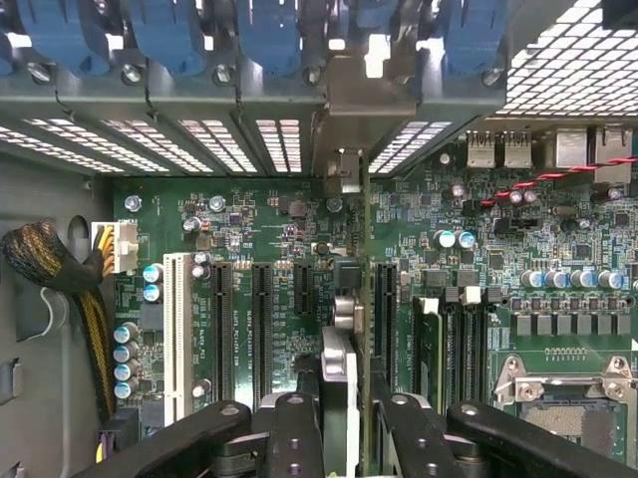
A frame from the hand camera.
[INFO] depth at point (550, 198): 200 millimeters.
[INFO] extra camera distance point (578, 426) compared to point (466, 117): 102 millimeters.
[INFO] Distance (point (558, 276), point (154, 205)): 204 millimeters.
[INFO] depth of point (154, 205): 195 millimeters.
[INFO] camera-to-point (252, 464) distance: 94 millimeters.
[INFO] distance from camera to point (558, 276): 193 millimeters.
